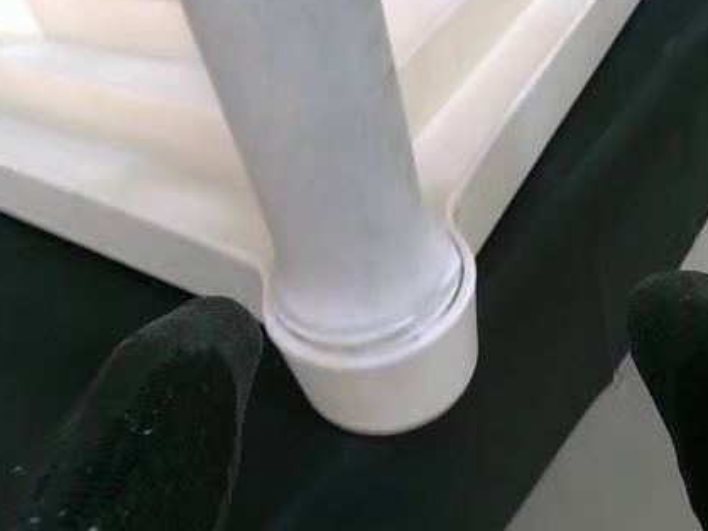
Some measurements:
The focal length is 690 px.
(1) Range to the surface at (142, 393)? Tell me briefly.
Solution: Roughly 7.2 cm.
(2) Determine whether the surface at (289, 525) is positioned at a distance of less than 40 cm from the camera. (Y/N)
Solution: Y.
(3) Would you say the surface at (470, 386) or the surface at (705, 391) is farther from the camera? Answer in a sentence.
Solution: I think the surface at (470, 386).
